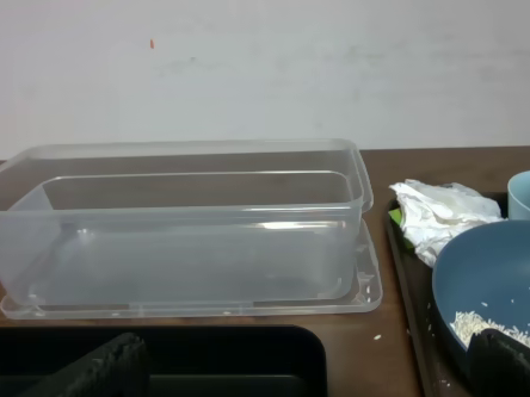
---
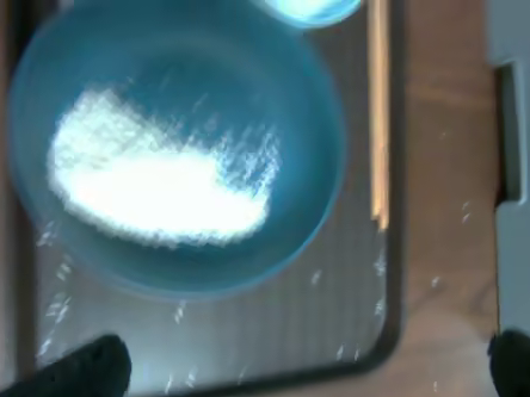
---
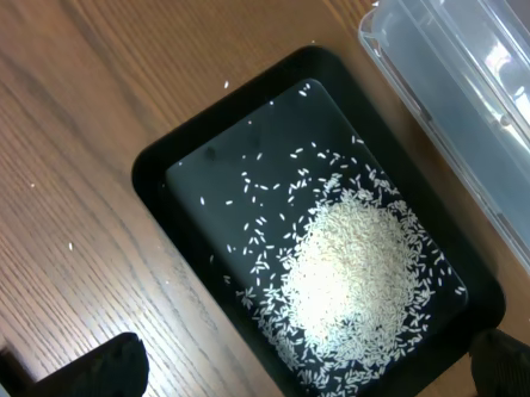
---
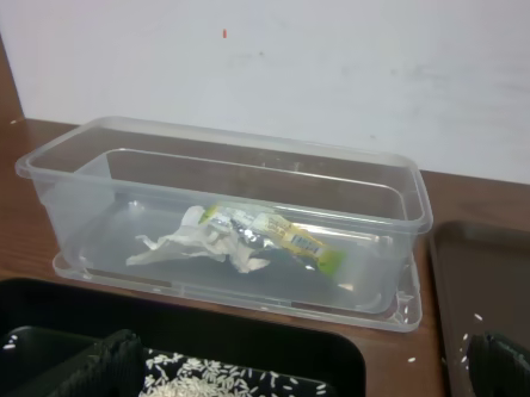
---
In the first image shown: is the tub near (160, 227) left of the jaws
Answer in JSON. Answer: {"value": true}
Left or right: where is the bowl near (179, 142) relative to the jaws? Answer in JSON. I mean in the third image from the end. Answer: {"value": "left"}
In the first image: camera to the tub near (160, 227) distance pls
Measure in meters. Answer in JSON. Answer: {"value_m": 0.278}
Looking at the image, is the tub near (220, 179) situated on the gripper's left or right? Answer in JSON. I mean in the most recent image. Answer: {"value": "left"}
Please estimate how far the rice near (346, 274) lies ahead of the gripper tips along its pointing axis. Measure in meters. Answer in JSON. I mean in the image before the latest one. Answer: {"value_m": 0.205}
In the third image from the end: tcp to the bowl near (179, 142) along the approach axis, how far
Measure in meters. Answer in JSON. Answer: {"value_m": 0.200}
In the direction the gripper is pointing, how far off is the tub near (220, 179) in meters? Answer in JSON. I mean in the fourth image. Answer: {"value_m": 0.312}
